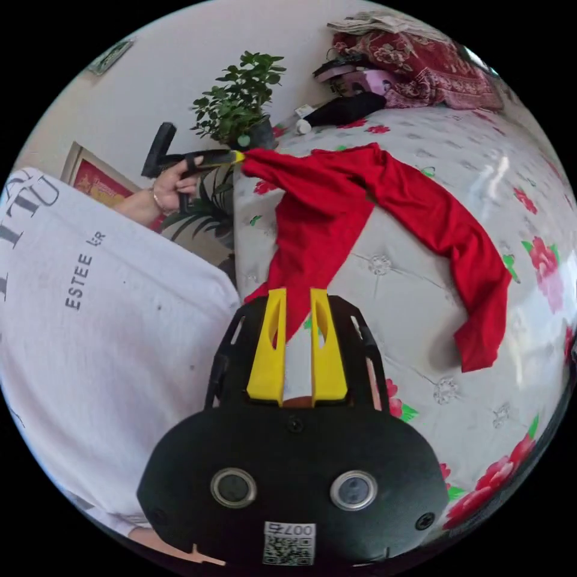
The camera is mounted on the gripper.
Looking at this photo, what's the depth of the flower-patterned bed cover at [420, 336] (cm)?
17.0 cm.
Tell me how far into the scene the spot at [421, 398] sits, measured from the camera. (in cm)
14.2 cm.
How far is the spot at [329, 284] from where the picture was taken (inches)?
10.2 in.
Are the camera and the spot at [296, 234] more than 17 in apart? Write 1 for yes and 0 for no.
0
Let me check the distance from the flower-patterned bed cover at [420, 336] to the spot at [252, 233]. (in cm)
40.0 cm.
